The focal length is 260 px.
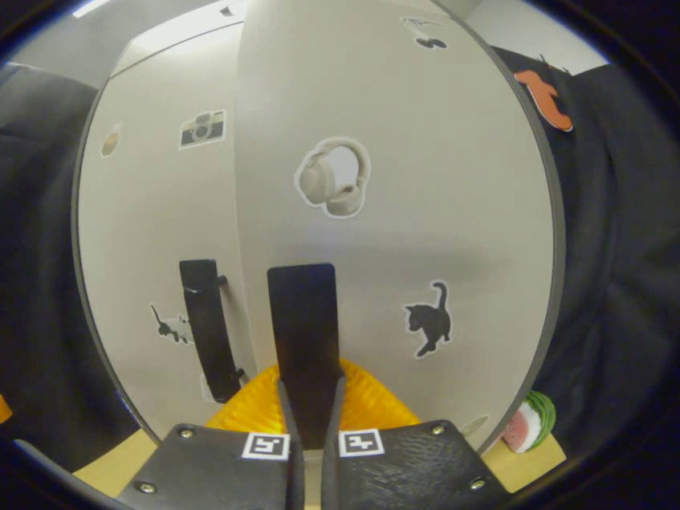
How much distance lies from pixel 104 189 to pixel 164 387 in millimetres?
254

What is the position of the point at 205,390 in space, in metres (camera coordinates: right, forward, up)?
(-0.127, 0.193, -0.151)

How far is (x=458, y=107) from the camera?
0.159 m

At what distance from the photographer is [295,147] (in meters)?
0.165

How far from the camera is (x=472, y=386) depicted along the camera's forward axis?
0.608 ft

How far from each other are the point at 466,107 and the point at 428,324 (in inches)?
7.74

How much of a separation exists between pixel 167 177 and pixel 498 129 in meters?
0.282

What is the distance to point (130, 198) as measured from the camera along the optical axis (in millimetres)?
177

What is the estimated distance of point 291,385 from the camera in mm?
120

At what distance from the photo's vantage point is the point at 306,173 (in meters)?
0.167

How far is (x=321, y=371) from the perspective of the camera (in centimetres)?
12.3

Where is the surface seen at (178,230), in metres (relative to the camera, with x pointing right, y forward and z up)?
(-0.129, 0.178, 0.023)

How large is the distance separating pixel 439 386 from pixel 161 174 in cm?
31.9

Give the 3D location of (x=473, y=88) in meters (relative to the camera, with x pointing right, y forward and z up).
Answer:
(0.121, 0.155, 0.160)

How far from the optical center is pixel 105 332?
7.57 inches

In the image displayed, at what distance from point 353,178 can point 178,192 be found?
0.140 metres

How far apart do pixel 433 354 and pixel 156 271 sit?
0.798 feet

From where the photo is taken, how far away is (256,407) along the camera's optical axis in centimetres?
9.1
